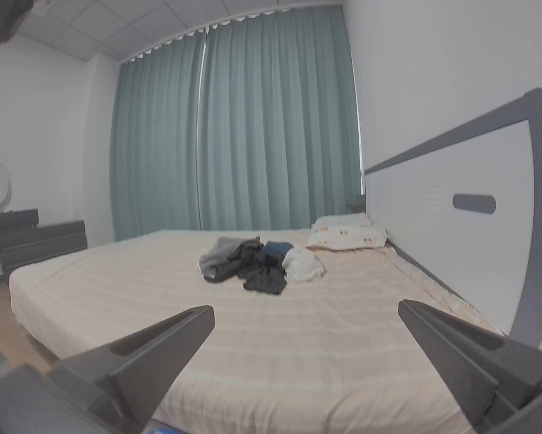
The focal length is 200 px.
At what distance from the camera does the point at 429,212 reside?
0.523 meters

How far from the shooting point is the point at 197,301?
1.965ft

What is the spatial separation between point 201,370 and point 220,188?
1.924m

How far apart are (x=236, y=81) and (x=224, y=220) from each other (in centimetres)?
150.9

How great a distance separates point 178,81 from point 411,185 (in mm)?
2734

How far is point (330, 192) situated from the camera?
1.893 m

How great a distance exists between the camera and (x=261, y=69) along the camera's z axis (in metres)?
1.852

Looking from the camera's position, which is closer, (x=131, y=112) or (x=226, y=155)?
(x=226, y=155)

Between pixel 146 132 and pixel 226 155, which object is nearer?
pixel 226 155

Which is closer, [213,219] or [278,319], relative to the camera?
[278,319]

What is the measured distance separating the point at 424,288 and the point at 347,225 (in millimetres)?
607

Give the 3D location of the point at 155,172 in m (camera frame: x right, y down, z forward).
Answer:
(-1.435, -0.528, 2.318)

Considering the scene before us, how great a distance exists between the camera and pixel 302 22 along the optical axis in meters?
1.668

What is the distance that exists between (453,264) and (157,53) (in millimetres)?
3664

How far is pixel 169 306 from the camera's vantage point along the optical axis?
0.564m

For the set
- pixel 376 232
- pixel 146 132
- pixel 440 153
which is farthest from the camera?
pixel 146 132

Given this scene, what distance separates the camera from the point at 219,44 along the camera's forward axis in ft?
6.316

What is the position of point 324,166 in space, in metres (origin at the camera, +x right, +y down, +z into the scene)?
(0.513, -0.488, 1.862)

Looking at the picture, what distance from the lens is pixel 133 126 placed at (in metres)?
2.360

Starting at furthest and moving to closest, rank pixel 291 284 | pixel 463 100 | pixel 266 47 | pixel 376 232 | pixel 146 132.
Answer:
pixel 146 132
pixel 266 47
pixel 376 232
pixel 291 284
pixel 463 100

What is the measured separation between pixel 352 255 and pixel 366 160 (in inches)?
38.17

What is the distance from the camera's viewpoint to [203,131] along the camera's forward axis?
2092 mm

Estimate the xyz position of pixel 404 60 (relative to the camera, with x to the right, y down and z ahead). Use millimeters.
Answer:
(506, -617, 544)
